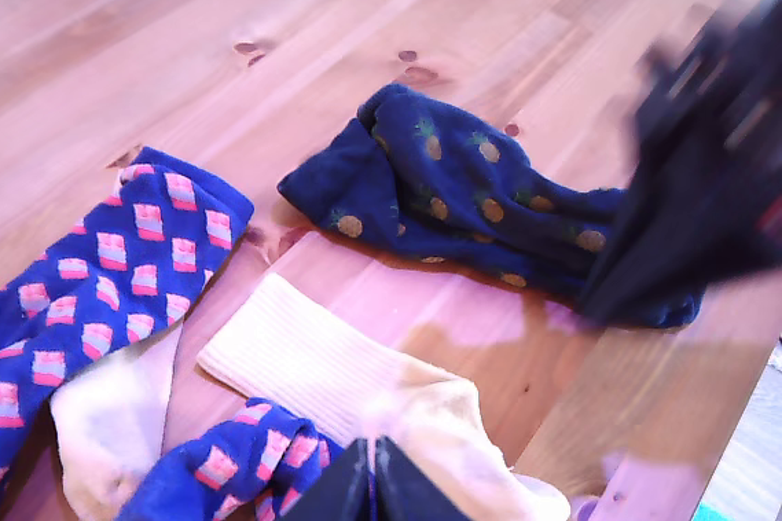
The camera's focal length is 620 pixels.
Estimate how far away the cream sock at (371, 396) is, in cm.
32.6
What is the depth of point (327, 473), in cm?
11.2
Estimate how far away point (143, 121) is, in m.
0.450
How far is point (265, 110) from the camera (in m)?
0.463
